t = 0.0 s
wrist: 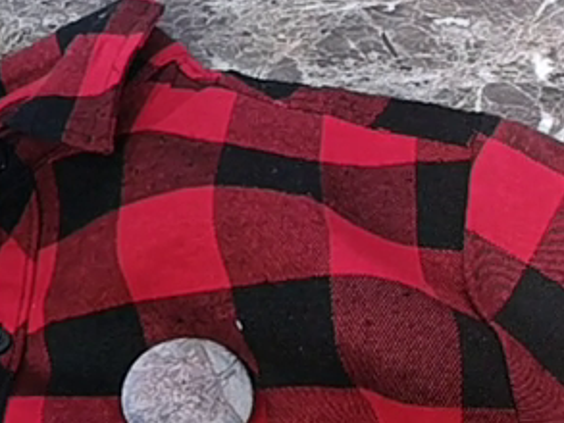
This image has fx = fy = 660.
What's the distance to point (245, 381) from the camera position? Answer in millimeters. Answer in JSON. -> {"answer_mm": 216}
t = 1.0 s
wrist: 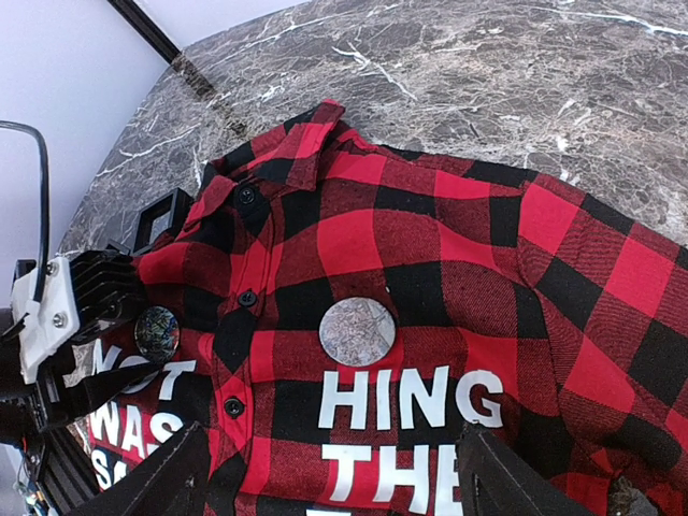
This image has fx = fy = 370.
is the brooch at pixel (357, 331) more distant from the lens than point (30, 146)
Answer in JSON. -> {"answer": false}
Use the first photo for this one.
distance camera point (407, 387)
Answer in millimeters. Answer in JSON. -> {"answer_mm": 180}
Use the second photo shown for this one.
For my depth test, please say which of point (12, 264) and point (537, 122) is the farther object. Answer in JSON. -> {"answer": "point (12, 264)"}
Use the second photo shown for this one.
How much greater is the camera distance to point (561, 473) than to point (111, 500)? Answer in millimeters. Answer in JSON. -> {"answer_mm": 85}
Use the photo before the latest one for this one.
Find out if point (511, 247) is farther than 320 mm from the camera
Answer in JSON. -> {"answer": false}
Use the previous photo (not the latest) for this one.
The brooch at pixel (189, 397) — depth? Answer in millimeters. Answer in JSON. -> {"answer_mm": 209}
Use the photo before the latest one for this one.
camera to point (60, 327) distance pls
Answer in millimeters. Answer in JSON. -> {"answer_mm": 228}
